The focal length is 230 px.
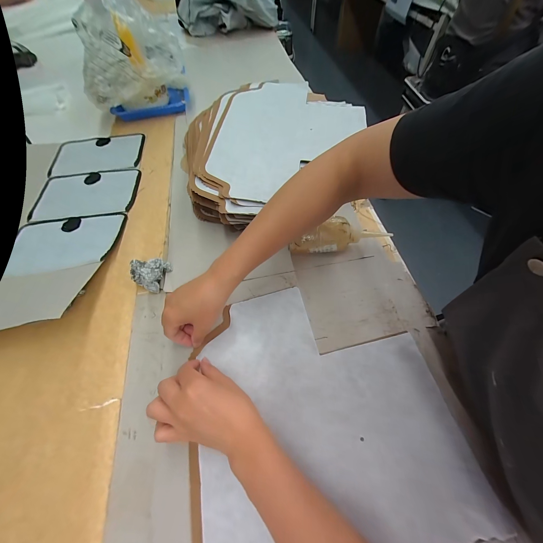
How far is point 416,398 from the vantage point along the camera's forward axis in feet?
0.94

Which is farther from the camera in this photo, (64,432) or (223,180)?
(223,180)

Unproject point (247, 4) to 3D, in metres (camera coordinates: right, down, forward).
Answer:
(-0.083, -0.943, 0.807)

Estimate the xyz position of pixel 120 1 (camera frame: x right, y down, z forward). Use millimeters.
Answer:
(-339, -609, 514)

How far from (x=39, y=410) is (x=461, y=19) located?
1.52 m

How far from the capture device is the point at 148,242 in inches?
17.43

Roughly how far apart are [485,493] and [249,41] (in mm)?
1296

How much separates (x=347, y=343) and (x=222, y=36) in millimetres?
1214

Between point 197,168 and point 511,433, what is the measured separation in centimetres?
52.5

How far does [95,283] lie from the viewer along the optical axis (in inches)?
15.43

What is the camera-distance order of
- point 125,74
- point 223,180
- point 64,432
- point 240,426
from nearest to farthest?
point 240,426 < point 64,432 < point 223,180 < point 125,74

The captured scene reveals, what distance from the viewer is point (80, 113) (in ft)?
2.21

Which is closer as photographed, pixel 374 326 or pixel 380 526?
pixel 380 526

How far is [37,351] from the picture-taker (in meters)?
0.34

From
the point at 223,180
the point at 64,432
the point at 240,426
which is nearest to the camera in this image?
the point at 240,426

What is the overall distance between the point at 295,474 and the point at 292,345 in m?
0.14

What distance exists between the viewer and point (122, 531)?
24.7cm

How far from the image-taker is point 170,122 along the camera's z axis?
24.44 inches

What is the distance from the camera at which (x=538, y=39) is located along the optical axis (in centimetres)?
82.2

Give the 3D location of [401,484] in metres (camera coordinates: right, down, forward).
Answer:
(0.143, 0.235, 0.251)

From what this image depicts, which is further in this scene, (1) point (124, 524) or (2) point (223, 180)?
(2) point (223, 180)

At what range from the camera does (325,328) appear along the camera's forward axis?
1.121 ft
